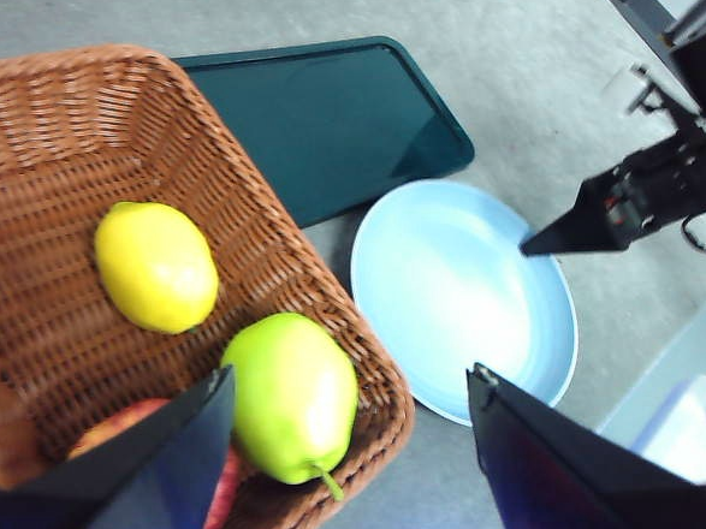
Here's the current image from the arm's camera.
Prompt: The plate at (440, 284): still ahead of the fingertips after they advance 100 mm in the direction they face? Return JSON.
Response: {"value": true}

Prompt: Quick one: gripper-relative move to the black tray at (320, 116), all three components in millimetres? Return JSON. Positive means left and up and forward.
Response: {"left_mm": 29, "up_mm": 33, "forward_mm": 382}

Prompt: From the fingertips, how far forward (along the gripper axis) is the basket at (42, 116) in millimetres? Return JSON.
Response: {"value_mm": 232}

Prompt: Side offset from my fingertips to the basket in millimetres? Return JSON. Use signs: + is left.
Response: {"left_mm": 185}

Prompt: Is the lemon or the green fruit nearer my end effector? Return JSON.
Response: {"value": "green fruit"}

Prompt: The plate: left or right of the hand? Return JSON.
Response: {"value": "right"}

